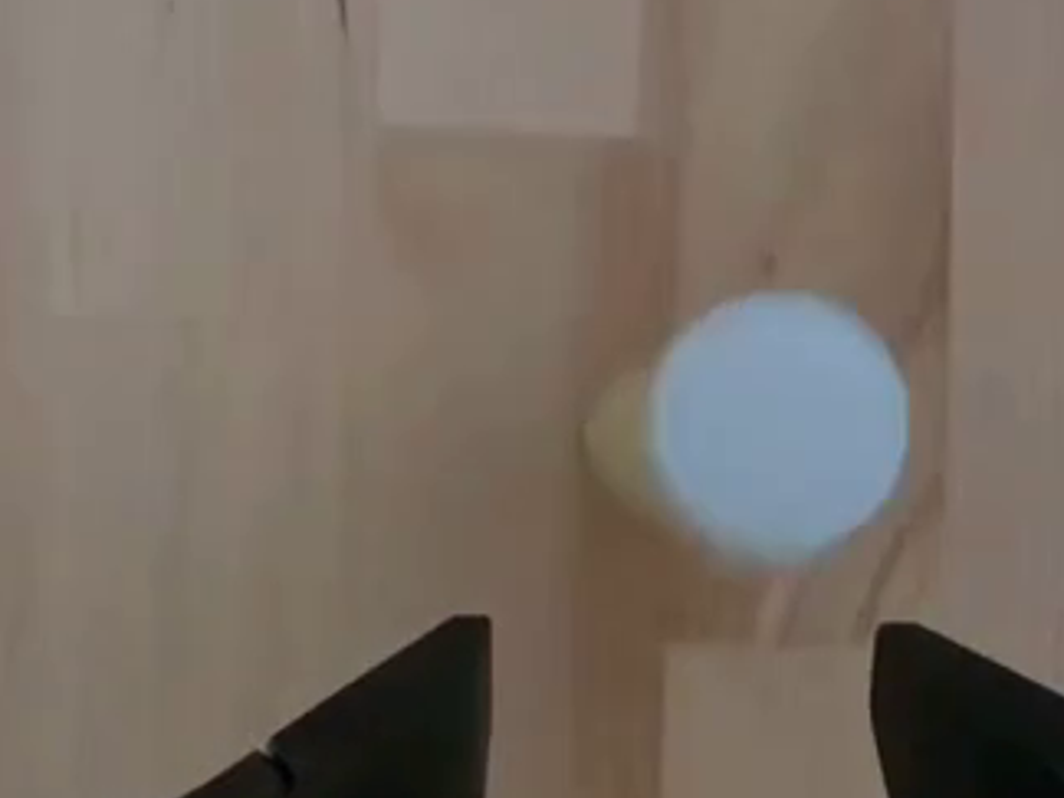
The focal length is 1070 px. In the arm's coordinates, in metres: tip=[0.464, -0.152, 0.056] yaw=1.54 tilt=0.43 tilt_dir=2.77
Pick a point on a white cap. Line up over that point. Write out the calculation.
White cap: at (776, 428)
Spot straight below the gripper: (610, 639)
Offset right in the image ≈ 0.006 m
Offset up in the image ≈ 0.025 m
Image right, in the arm's axes = (cos(yaw), sin(yaw)) = (cos(1.54), sin(1.54)) = (0.031, 1.000)
Image up, in the arm's axes = (-sin(yaw), cos(yaw)) = (-1.000, 0.031)
Move = offset right × image right + offset up × image up = 0.006 × (0.031, 1.000) + 0.025 × (-1.000, 0.031) = (-0.025, 0.007) m
Target = tip + move = (0.464, -0.152) + (-0.025, 0.007) = (0.439, -0.145) m
Length of the move = √((-0.025)² + 0.007²) = 0.026 m
Lined up to begin with (within 0.02 m)? 0.026 ≥ 0.02, so no
